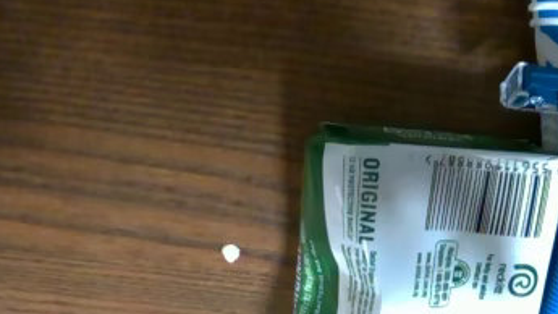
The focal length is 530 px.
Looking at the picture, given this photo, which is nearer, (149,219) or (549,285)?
(549,285)

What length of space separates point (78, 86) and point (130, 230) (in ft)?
0.131

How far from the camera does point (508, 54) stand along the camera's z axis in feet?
0.427

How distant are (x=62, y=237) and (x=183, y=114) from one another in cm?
4.9

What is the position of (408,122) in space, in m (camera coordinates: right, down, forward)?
(0.033, -0.009, 0.134)

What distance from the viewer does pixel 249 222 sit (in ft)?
0.464

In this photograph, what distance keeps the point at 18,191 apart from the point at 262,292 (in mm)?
72

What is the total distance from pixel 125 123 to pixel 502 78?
0.097 metres

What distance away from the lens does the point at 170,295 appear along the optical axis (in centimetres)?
14.6

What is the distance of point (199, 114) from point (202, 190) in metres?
0.020

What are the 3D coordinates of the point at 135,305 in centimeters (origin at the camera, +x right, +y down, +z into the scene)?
(-4.1, 4.2, 14.8)

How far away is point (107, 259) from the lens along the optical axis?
14.6cm

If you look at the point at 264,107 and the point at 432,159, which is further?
the point at 264,107

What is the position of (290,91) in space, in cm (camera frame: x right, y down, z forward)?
(0.3, -1.6, 13.5)

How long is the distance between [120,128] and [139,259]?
3.6cm

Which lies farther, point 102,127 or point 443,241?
point 102,127

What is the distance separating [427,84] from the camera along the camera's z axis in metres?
0.133

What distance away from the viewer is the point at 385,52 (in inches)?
5.20

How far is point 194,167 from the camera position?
14.0cm

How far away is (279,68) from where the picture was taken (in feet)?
0.441

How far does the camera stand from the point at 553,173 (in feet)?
0.354
